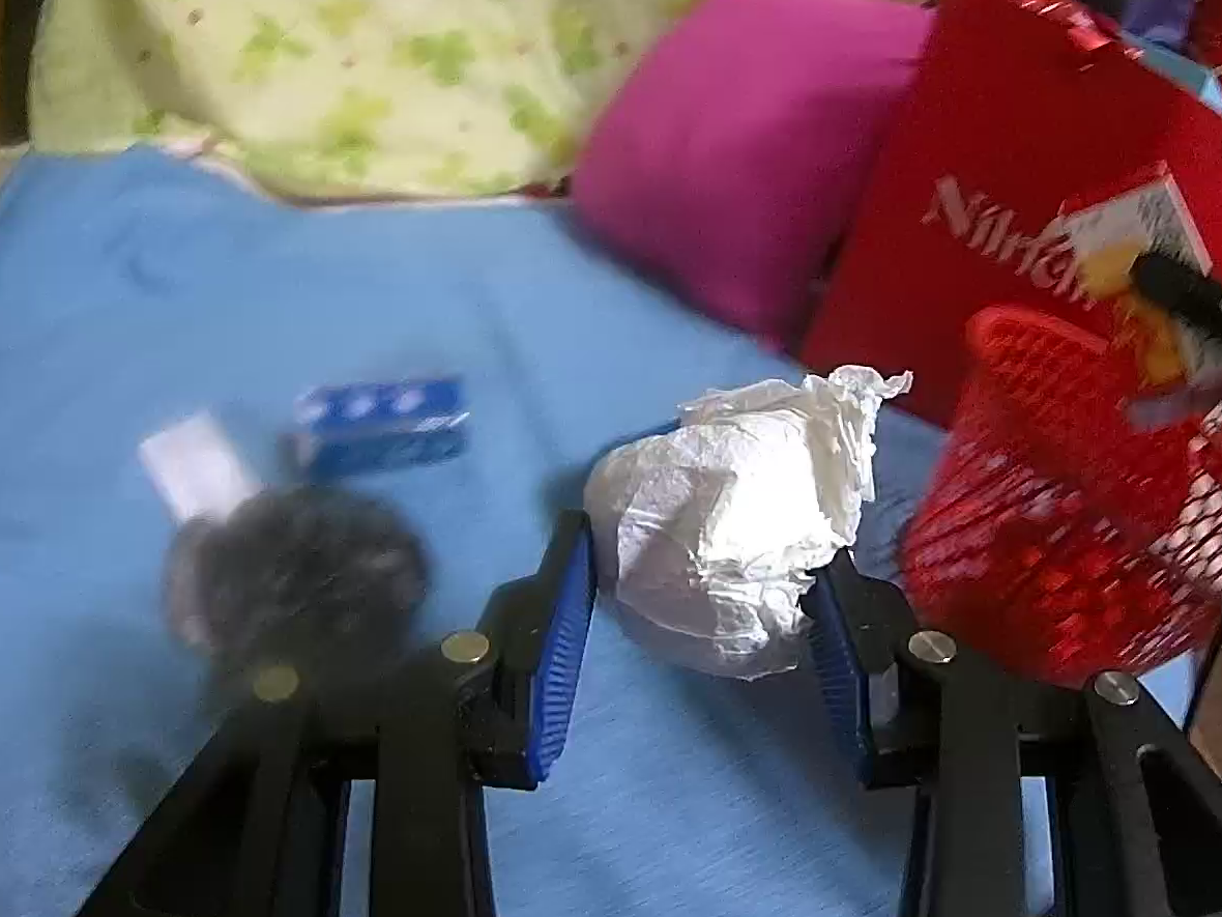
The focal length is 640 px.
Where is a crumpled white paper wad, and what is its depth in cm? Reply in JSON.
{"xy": [744, 514], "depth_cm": 10.3}
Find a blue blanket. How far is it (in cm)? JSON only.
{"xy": [174, 296], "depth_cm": 37.8}
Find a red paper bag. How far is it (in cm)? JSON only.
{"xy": [1034, 182], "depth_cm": 35.5}
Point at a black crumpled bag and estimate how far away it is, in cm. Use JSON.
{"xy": [298, 576], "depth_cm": 18.8}
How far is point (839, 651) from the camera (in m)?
0.084
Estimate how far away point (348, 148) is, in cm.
66.7
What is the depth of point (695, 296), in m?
0.552
